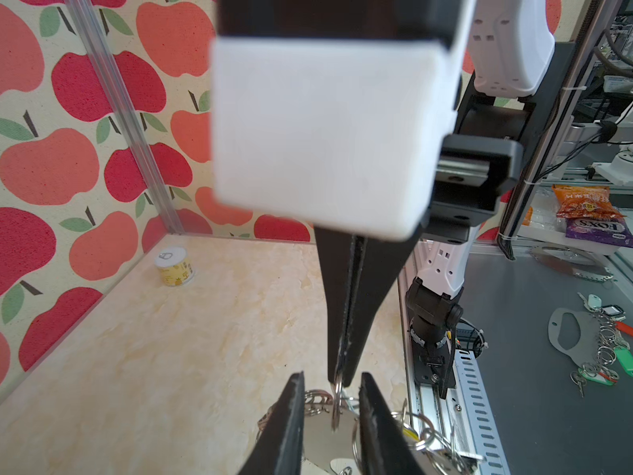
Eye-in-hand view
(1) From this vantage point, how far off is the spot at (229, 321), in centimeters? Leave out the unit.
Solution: 59.7
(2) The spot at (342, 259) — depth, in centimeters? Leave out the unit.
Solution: 10.7
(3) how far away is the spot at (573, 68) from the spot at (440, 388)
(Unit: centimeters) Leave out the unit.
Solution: 61.1
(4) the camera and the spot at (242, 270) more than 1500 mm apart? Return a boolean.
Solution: false
